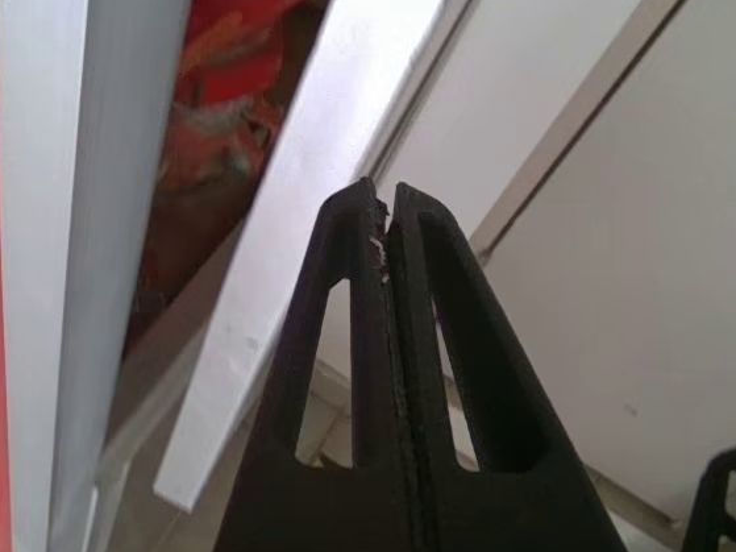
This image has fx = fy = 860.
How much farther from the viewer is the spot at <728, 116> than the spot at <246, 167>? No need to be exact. 347 mm
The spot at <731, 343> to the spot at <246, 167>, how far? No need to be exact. 776 mm
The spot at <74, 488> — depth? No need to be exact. 363 mm
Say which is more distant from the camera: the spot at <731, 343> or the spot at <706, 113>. the spot at <731, 343>
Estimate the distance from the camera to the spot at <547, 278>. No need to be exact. 1110 mm
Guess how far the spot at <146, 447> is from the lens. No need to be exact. 464 mm
